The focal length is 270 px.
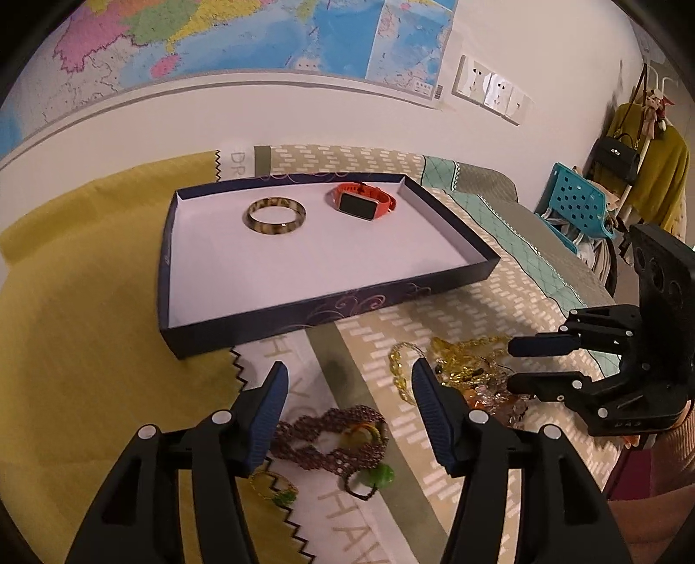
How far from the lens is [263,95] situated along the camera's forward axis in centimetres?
25.9

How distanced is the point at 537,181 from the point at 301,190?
2.595 feet

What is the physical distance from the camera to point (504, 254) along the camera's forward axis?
1.019ft

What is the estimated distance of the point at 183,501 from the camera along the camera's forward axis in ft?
0.287

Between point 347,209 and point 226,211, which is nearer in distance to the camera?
point 226,211

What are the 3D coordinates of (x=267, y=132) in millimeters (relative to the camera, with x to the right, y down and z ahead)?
(-111, -229, 301)

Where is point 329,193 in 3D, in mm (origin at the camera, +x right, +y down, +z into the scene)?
(-23, -128, 304)

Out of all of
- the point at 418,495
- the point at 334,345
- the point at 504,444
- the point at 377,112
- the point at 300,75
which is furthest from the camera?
the point at 377,112

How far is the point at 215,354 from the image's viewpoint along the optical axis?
0.152 metres

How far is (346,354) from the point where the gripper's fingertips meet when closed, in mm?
42

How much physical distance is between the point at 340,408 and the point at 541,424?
6.32 inches

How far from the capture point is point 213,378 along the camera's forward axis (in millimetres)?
141

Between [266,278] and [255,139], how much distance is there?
234mm

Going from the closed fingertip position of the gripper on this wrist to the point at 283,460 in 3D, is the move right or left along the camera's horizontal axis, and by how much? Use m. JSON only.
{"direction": "left", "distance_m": 0.034}

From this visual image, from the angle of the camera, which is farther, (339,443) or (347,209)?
(347,209)

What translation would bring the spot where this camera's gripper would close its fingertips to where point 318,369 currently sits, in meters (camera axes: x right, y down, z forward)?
(-0.018, 0.009, 0.031)

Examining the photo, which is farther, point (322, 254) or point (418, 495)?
point (322, 254)

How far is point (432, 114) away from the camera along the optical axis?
373 millimetres

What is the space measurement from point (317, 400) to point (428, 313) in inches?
4.58

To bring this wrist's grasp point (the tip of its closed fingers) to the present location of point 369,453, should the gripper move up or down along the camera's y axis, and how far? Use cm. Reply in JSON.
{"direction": "down", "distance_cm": 4.7}

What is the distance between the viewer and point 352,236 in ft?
0.856

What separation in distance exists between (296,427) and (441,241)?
251 mm

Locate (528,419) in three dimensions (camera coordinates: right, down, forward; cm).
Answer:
(13.8, 9.2, 15.5)

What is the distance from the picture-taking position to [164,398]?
0.404ft

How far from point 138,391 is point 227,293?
0.097 meters

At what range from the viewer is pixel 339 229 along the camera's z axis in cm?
26.4

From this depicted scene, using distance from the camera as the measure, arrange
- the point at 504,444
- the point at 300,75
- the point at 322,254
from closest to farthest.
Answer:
the point at 504,444 → the point at 322,254 → the point at 300,75
